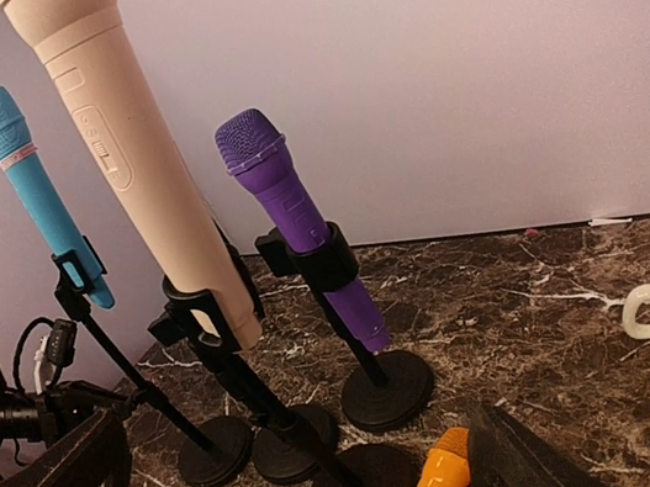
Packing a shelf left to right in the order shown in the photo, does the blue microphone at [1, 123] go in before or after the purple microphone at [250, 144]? Before
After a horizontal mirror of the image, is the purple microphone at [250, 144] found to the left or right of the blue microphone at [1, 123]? Left
